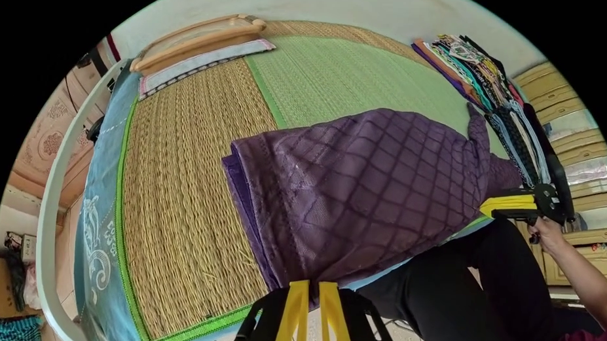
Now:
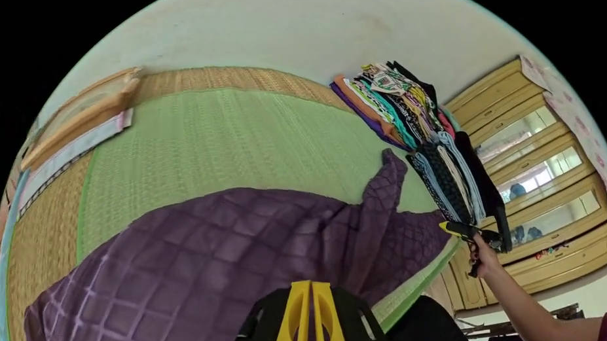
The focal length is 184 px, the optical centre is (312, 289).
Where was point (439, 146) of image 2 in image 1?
[511, 112]
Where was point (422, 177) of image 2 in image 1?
[498, 134]
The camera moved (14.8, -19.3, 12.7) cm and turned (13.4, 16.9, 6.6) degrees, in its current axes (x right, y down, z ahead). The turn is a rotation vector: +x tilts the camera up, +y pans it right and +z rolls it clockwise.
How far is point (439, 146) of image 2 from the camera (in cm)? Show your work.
Same point in image 1: (511, 112)
Lens distortion: too large to triangulate
Depth ≈ 55.8 cm
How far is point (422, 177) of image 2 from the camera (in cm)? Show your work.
Same point in image 1: (498, 134)
Lens distortion: too large to triangulate
Depth ≈ 69.0 cm
